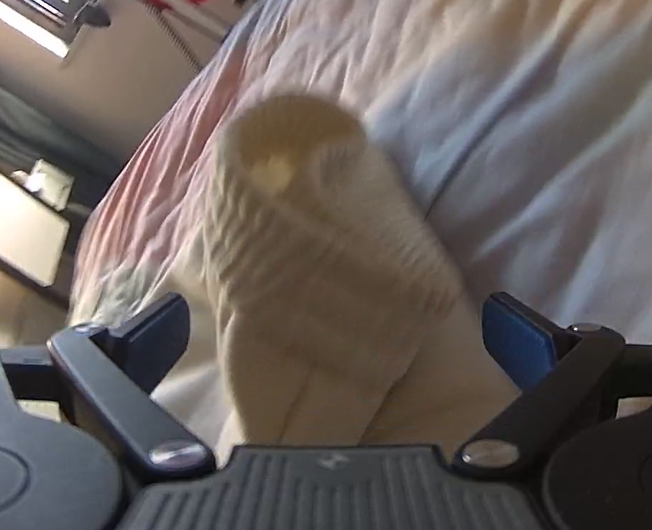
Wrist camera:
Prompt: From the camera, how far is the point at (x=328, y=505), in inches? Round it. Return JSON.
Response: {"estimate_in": 2}

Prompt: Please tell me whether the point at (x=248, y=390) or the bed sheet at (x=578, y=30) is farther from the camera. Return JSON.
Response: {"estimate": "bed sheet at (x=578, y=30)"}

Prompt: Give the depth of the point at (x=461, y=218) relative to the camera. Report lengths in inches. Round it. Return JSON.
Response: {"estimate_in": 10}

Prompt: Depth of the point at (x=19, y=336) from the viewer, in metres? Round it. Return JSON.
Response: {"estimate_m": 1.52}

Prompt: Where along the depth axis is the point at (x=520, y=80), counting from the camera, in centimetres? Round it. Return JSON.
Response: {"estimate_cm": 25}

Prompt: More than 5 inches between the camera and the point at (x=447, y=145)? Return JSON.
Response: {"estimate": true}

